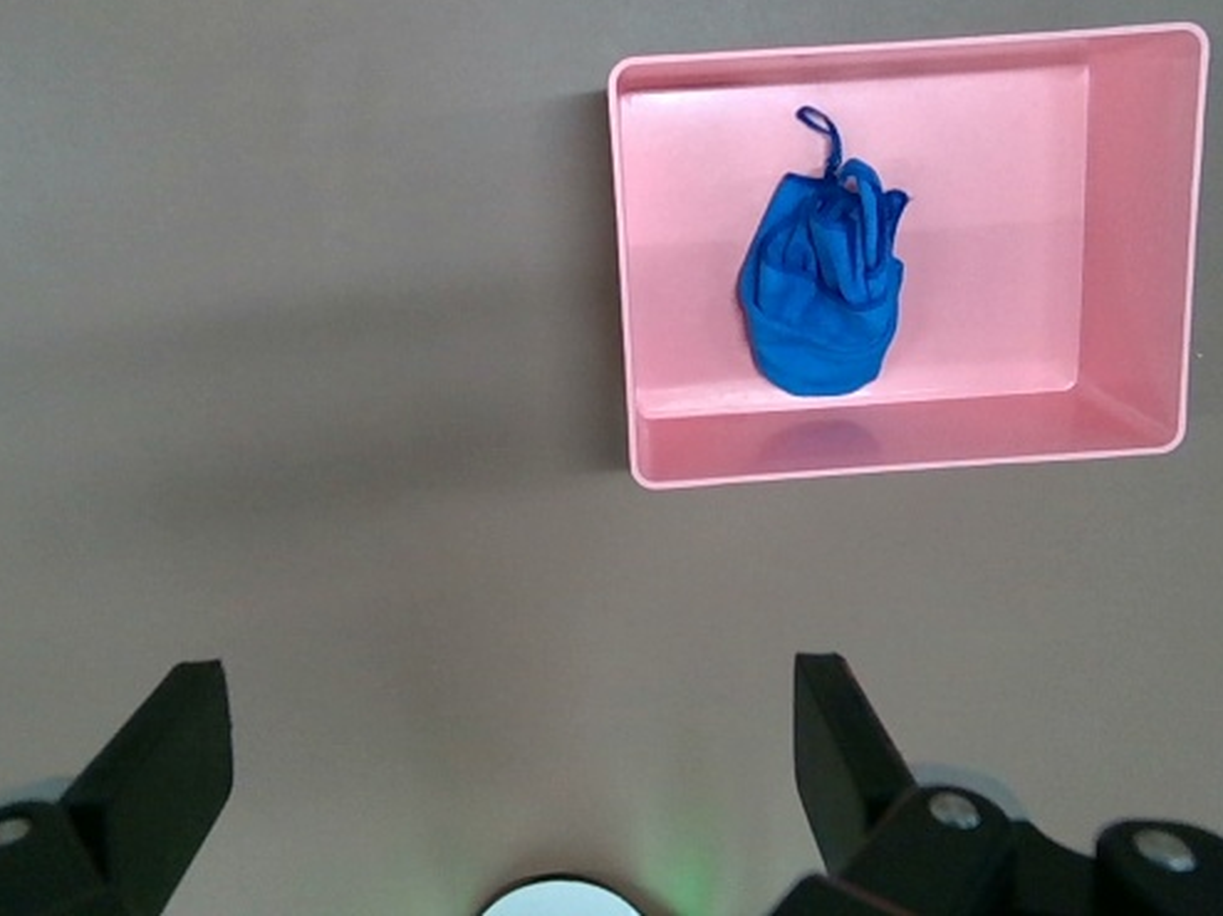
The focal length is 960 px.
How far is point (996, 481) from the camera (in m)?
0.66
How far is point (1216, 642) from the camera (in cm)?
67.9
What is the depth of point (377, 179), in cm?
61.3
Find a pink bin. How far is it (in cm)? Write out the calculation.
Pixel: (1045, 149)
Edge pixels: (621, 274), (1195, 238)
Size in the image = √((1195 - 621)² + (274 - 238)²) = 575 px
Physical size ≈ 33.3 cm
Distance from the camera = focal length × physical size / size in the image = 960 × 33.3 / 575 = 55.6 cm
